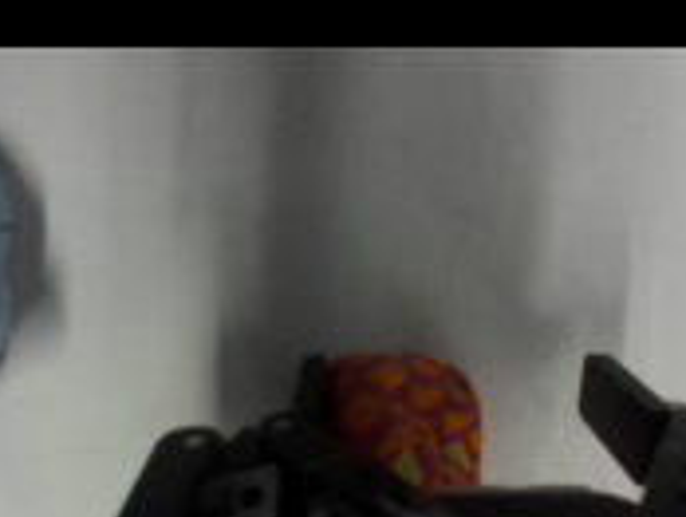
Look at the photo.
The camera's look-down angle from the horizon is 85 degrees.
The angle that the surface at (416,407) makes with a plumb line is 51 degrees.
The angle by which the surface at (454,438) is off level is 35 degrees.
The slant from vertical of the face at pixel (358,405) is 46 degrees.
